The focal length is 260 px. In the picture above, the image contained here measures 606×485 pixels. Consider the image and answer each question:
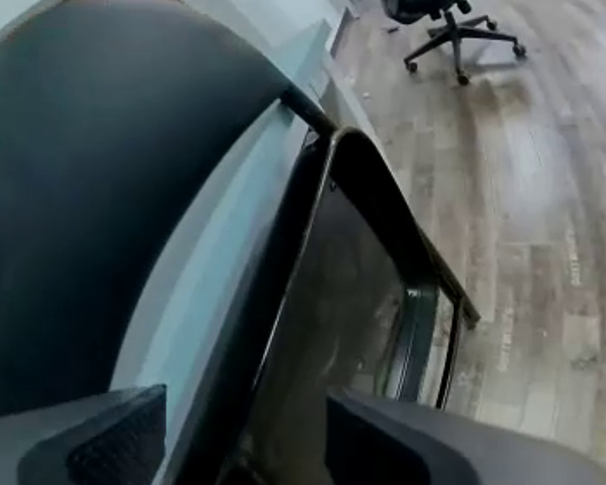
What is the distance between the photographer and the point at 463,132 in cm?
109.0

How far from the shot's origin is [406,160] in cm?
119.3

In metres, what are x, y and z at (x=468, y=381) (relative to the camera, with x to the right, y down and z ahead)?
(0.476, 0.369, 0.646)

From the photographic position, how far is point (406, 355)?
1.508 ft

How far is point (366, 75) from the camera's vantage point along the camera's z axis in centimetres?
180.1

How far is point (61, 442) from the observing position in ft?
0.121

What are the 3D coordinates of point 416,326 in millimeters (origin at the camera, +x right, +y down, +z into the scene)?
(218, 153, 481)

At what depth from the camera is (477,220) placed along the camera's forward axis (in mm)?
878

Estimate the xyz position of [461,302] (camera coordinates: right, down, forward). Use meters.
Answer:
(0.350, 0.123, 0.549)

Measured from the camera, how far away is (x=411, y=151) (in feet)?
3.937

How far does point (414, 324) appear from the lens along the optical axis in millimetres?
484

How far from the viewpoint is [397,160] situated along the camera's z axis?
1.221m
